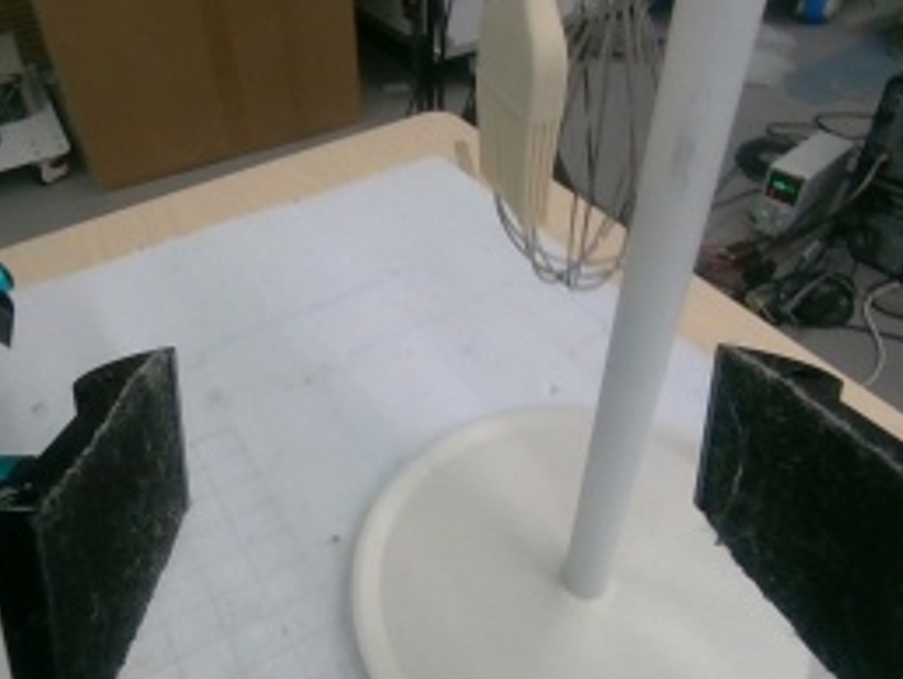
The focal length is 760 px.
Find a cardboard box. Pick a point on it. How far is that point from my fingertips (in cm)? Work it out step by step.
Where the fingertips would meet: at (425, 409), depth ≈ 11.2 cm
Cardboard box: at (197, 33), depth ≈ 176.2 cm
Ahead = object depth - fingertip depth = 176.2 - 11.2 = 165.0 cm
Right of the fingertips ≈ -39.8 cm
Down from the fingertips ≈ -77.8 cm
Total distance = sqrt(ahead^2 + right^2 + down^2) = sqrt(165.0^2 + (-39.8)^2 + (-77.8)^2) = 186.7 cm
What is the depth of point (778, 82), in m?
2.096
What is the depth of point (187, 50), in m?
1.780
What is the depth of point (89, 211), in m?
1.829
